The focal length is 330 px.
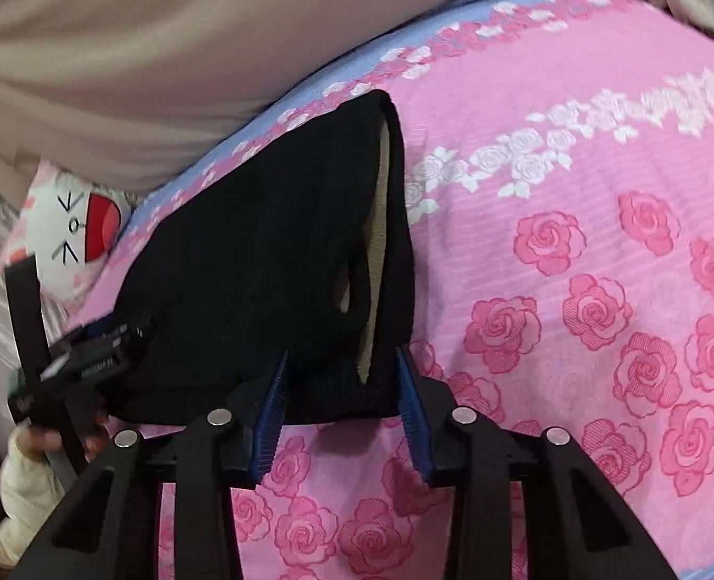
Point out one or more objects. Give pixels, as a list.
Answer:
- pants [249, 266]

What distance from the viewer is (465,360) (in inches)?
5.07

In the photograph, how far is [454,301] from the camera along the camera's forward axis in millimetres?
146

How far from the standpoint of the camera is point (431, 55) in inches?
12.38

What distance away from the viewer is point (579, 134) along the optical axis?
151 mm

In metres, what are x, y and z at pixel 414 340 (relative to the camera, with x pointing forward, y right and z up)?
(0.147, 0.027, -0.023)

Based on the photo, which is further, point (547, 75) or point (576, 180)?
point (547, 75)

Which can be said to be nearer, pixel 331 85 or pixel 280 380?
pixel 280 380

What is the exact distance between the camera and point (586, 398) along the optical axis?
3.69 inches

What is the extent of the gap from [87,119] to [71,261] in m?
0.368

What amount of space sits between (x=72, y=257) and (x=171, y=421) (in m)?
0.750

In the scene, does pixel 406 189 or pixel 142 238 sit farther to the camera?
pixel 142 238

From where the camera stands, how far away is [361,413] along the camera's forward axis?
0.128 meters

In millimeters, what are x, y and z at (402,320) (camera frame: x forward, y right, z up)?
(142, 20, -13)

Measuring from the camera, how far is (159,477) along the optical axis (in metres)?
0.062

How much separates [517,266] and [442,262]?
3.9cm

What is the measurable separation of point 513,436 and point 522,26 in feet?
1.433

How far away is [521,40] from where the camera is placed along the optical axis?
0.247 meters
